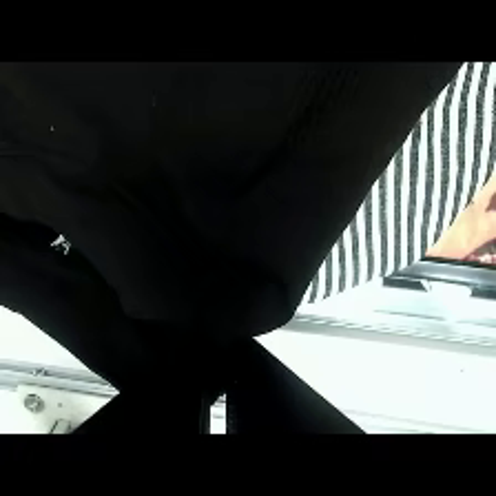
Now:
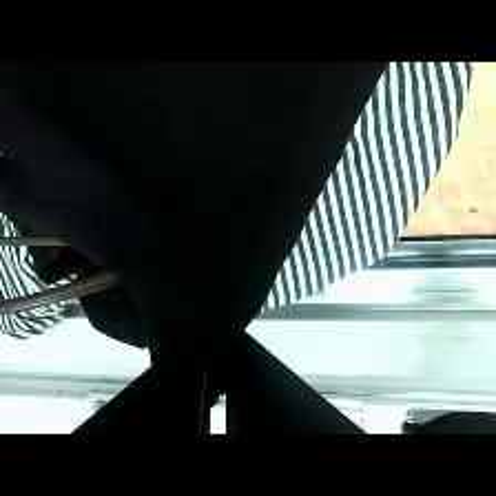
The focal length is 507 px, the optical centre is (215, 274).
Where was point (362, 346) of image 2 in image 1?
[356, 366]
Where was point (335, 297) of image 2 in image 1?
[340, 310]
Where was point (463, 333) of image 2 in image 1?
[469, 365]
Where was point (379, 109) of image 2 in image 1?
[454, 103]
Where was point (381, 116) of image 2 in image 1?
[454, 112]
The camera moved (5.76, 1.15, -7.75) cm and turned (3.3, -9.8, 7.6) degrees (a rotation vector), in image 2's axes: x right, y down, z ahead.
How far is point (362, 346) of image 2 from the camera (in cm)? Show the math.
Match in image 1: (356, 366)
Lens distortion: small
Corrected for the turn = (356, 366) rotated by (-3.3, 9.8, -7.6) degrees = (471, 377)
Shift in x = 471 − 362 = 109 px
Pixels from centre = 471 − 215 = 256 px
Depth = (focal length × move right − pixels from centre × move ahead) ÷ shift = (507 × 5.76 − 256 × (-7.75)) ÷ 109 = (2920.32 − (-1984)) ÷ 109 = 4904.32 ÷ 109 = 45.0 cm
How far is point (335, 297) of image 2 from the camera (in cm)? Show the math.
Match in image 1: (340, 310)
Lens distortion: small
Corrected for the turn = (340, 310) rotated by (-3.3, 9.8, -7.6) degrees = (444, 319)
Shift in x = 444 − 335 = 109 px
Pixels from centre = 444 − 215 = 229 px
Depth = (focal length × move right − pixels from centre × move ahead) ÷ shift = (507 × 5.76 − 229 × (-7.75)) ÷ 109 = (2920.32 − (-1774.75)) ÷ 109 = 4695.07 ÷ 109 = 43.1 cm
